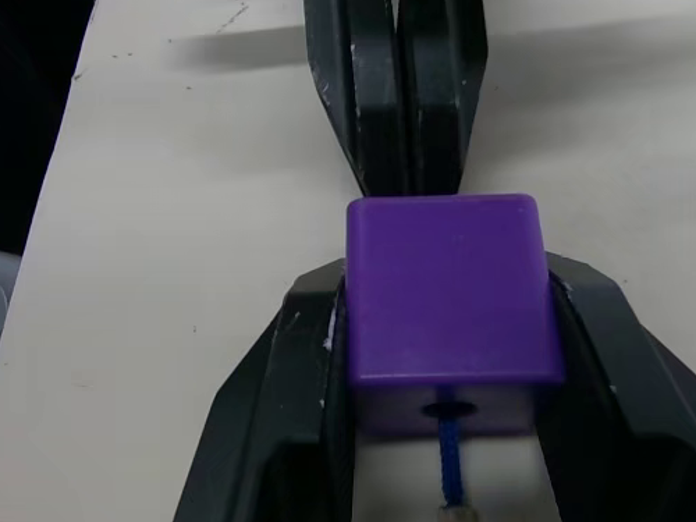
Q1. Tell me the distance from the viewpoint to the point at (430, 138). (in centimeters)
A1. Approximately 9.1 centimeters.

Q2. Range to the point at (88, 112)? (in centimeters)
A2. Somewhere near 14.3 centimeters.

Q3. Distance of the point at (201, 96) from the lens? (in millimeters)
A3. About 142 millimeters from the camera.

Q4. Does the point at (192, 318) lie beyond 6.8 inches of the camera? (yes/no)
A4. No

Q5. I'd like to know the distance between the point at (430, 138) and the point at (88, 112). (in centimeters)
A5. About 9.8 centimeters apart.

